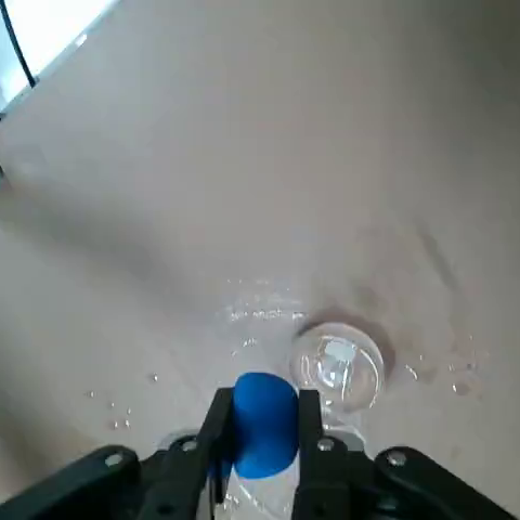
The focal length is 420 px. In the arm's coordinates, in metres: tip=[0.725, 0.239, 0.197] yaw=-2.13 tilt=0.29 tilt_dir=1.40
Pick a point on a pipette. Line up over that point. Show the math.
Pipette: pixel (262, 426)
Going straight down, the gripper lands at: (269, 408)
Gap right in the image ≈ 0.006 m
Gap up in the image ≈ 0.009 m (measured parallel to the ground, though from here the point appears below the landing spot)
Image right, in the arm's axes = (cos(yaw), sin(yaw)) = (cos(-2.13), sin(-2.13)) = (-0.531, -0.848)
Image up, in the arm's axes = (-sin(yaw), cos(yaw)) = (0.848, -0.531)
Move = gap right × image right + gap up × image up = 0.006 × (-0.531, -0.848) + 0.009 × (0.848, -0.531) = (0.004, -0.010) m
New position = tip + move = (0.725, 0.239) + (0.004, -0.010) = (0.729, 0.229) m
Length of the move = √(0.004² + (-0.010)²) = 0.011 m
Lined up before the move (within 0.02 m)? 0.011 < 0.02, so yes
